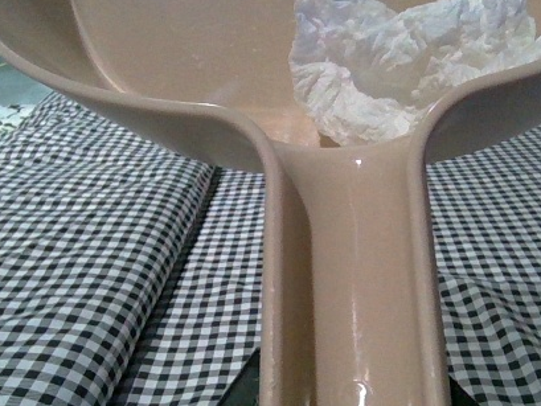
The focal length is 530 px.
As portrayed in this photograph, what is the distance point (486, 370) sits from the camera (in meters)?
0.48

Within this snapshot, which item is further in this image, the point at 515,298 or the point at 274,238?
the point at 515,298

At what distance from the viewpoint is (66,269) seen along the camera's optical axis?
0.59 m

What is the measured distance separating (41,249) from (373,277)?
618mm

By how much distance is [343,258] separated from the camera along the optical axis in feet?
0.31

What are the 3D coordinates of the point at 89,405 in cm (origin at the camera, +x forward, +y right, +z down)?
(43.7, -15.3, 17.1)

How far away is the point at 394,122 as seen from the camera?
0.458ft

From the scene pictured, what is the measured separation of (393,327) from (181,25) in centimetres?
14.8

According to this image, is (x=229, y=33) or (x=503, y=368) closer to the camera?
(x=229, y=33)

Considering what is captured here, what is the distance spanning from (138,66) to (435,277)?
0.14 m

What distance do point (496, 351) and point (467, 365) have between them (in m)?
0.04

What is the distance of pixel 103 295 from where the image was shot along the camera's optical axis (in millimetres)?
552

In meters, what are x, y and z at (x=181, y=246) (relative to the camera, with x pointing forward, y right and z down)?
(0.746, -0.124, 0.062)

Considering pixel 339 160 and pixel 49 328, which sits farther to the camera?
pixel 49 328

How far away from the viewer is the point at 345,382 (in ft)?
0.28

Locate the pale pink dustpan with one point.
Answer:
(353, 325)

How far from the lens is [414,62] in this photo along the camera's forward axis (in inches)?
5.85

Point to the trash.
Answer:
(401, 49)

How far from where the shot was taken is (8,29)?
0.16 metres
